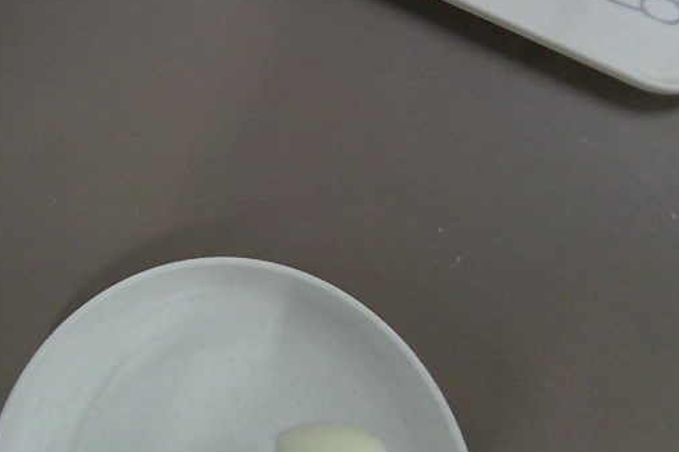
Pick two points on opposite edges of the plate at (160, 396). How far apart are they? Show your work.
Physical size: about 17.1 cm
Edges: (17, 380), (432, 380)
Size in pixels = 432 - 17 = 415 px
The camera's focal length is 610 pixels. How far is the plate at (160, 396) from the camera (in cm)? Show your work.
Depth = focal length * physical size / size in pixels = 610 * 17.1 / 415 = 25.1 cm
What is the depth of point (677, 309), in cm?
24.7
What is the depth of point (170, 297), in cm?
26.8
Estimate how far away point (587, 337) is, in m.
0.251
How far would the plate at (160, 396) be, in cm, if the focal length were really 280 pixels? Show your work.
Depth = focal length * physical size / size in pixels = 280 * 17.1 / 415 = 11.5 cm
